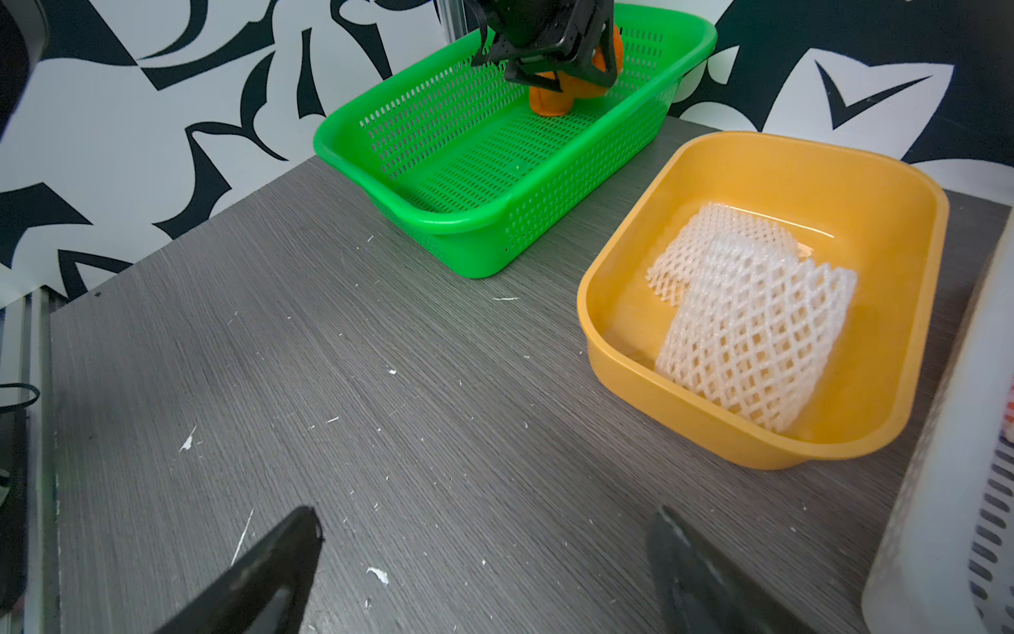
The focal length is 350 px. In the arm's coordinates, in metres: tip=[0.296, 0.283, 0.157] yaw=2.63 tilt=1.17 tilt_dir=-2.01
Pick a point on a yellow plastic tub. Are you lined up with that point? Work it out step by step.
Yellow plastic tub: at (857, 205)
Where the gripper would land if lowered vertically: (533, 585)
Gap right in the image ≈ 0.267 m
Gap up in the image ≈ 0.217 m
Image right, in the arm's axes = (cos(yaw), sin(yaw)) = (cos(2.63), sin(2.63)) = (-0.872, 0.490)
Image up, in the arm's axes = (-sin(yaw), cos(yaw)) = (-0.490, -0.872)
Move = gap right × image right + gap up × image up = 0.267 × (-0.872, 0.490) + 0.217 × (-0.490, -0.872) = (-0.339, -0.058) m
Target = tip + move = (0.296, 0.283) + (-0.339, -0.058) = (-0.043, 0.225) m
Distance to move = √((-0.339)² + (-0.058)²) = 0.344 m
Lined up (within 0.02 m)? 0.344 ≥ 0.02, so no
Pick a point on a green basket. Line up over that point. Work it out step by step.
Green basket: at (473, 170)
Where the gripper would land if lowered vertically: (533, 585)
Gap right in the image ≈ -0.043 m
Gap up in the image ≈ 0.393 m
Image right, in the arm's axes = (cos(yaw), sin(yaw)) = (cos(2.63), sin(2.63)) = (-0.872, 0.490)
Image up, in the arm's axes = (-sin(yaw), cos(yaw)) = (-0.490, -0.872)
Move = gap right × image right + gap up × image up = -0.043 × (-0.872, 0.490) + 0.393 × (-0.490, -0.872) = (-0.155, -0.364) m
Target = tip + move = (0.296, 0.283) + (-0.155, -0.364) = (0.141, -0.081) m
Distance to move = √((-0.155)² + (-0.364)²) = 0.396 m
Lined up to begin with (within 0.02 m)? 0.396 ≥ 0.02, so no
